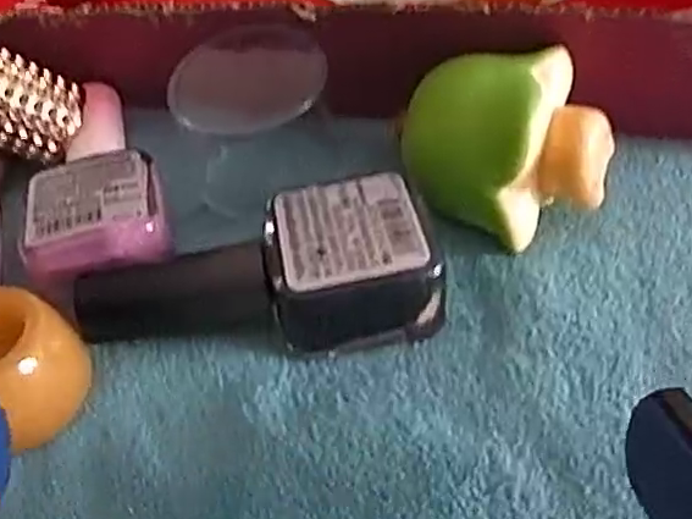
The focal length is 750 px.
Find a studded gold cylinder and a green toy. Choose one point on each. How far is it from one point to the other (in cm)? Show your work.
Studded gold cylinder: pixel (25, 109), depth ~ 18.9 cm
Green toy: pixel (493, 142), depth ~ 15.6 cm
Difference in the image plane ~ 11.6 cm
Depth difference = 18.9 - 15.6 = 3.3 cm
Total distance = sqrt(difference in the image plane**2 + depth difference**2) = sqrt(11.6**2 + 3.3**2) = 12.1 cm
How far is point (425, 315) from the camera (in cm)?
14.7
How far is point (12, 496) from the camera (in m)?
0.13
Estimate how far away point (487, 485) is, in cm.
12.2
